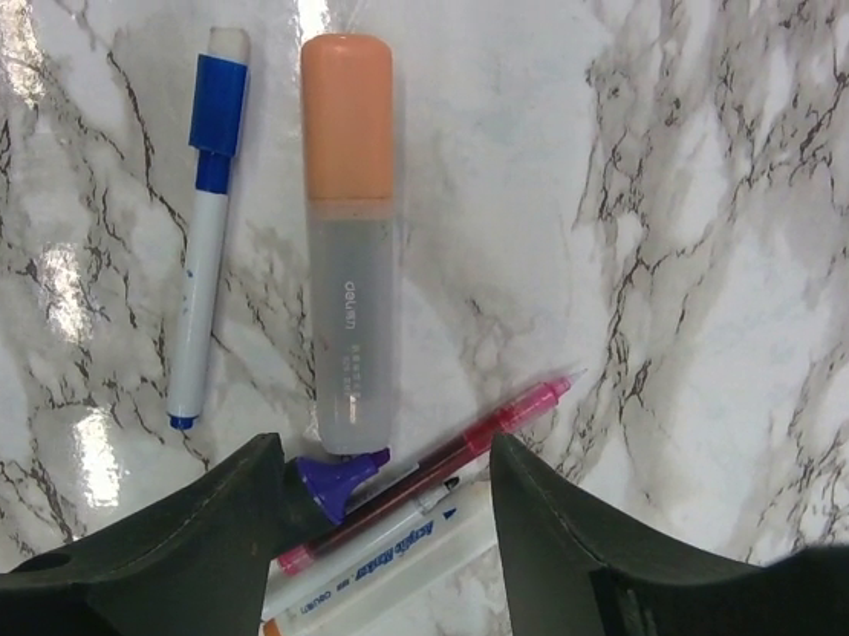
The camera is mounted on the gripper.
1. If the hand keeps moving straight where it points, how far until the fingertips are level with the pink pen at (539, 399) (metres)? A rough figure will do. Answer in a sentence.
In the gripper's forward direction, the gap from the tips to the pink pen at (539, 399) measures 0.04 metres.
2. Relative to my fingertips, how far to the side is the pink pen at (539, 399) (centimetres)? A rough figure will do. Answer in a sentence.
The lateral move that lines the hand up with the pink pen at (539, 399) is 5 centimetres right.
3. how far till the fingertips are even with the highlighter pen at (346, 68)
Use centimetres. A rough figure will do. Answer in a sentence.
Along where the gripper points, the separation between its tips and the highlighter pen at (346, 68) is 7 centimetres.
